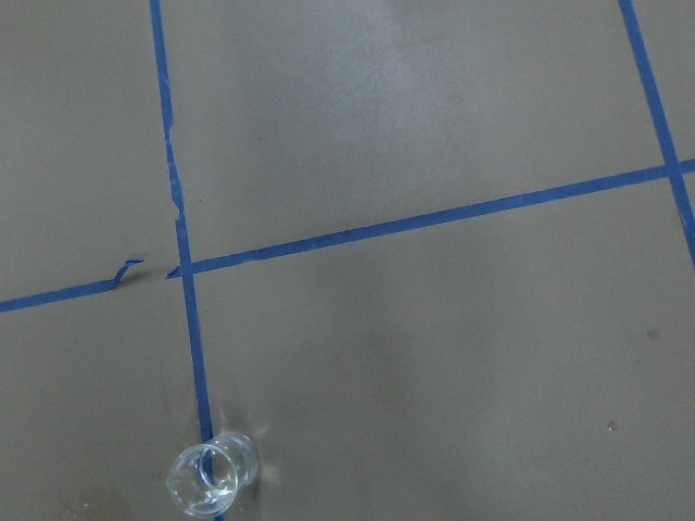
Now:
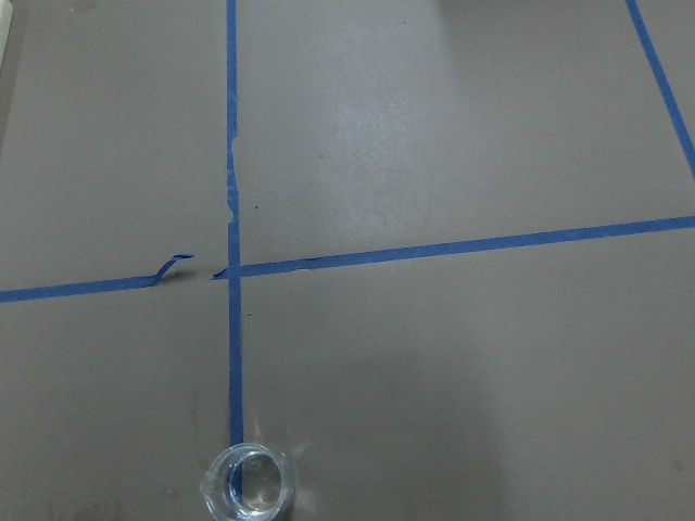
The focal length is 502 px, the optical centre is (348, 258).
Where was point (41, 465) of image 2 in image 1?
[44, 457]
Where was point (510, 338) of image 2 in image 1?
[454, 314]
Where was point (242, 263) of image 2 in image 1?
[193, 259]
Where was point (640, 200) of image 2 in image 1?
[592, 155]
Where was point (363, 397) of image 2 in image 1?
[316, 381]
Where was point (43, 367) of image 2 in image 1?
[30, 372]
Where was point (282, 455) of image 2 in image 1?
[245, 438]
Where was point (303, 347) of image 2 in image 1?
[257, 338]
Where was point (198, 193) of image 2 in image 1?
[142, 191]
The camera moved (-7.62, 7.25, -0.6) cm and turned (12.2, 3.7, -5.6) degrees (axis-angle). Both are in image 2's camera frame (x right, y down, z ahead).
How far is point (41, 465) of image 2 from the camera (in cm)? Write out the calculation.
Same point in image 1: (44, 457)
Lens distortion: small
Without the rotation = (44, 457) rotated by (-12.2, -3.7, 5.6) degrees = (-68, 568)
Disparity in x = -68 - 41 = -109 px
Pixels from centre = -68 - 348 = -416 px
Depth = (focal length * move right - pixels from centre * move ahead) / disparity = (502 * (-7.62) - (-416) * (-0.6)) / (-109) = (-3825.24 - 249.6) / (-109) = -4074.84 / (-109) = 37.4 cm
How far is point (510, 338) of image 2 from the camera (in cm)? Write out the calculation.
Same point in image 1: (454, 314)
Lens distortion: small
Without the rotation = (454, 314) rotated by (-12.2, -3.7, 5.6) degrees = (413, 434)
Disparity in x = 413 - 510 = -97 px
Pixels from centre = 413 - 348 = 65 px
Depth = (focal length * move right - pixels from centre * move ahead) / disparity = (502 * (-7.62) - 65 * (-0.6)) / (-97) = (-3825.24 - (-39)) / (-97) = -3786.24 / (-97) = 39.0 cm
